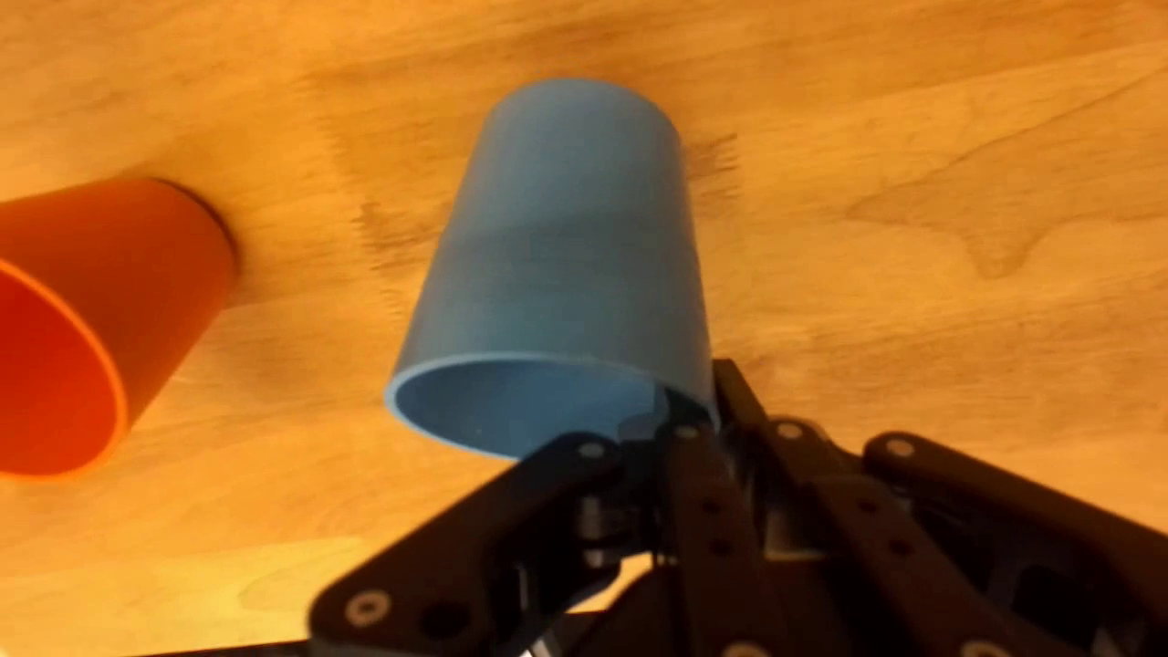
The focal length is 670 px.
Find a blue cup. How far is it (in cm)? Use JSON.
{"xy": [565, 245], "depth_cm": 13.6}
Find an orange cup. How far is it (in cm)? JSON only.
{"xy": [151, 265], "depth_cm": 20.2}
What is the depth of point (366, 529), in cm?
31.9
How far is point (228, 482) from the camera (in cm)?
30.9
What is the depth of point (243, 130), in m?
0.226
